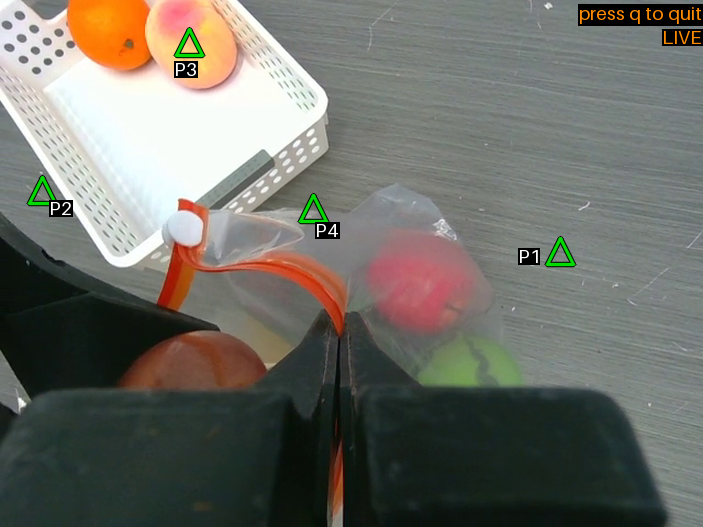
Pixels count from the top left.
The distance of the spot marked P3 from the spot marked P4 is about 0.184 meters.
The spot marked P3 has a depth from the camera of 0.382 meters.
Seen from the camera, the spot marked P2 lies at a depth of 0.438 meters.
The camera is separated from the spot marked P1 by 0.370 meters.
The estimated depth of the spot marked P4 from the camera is 0.401 meters.
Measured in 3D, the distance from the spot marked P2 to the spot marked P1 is 0.505 meters.
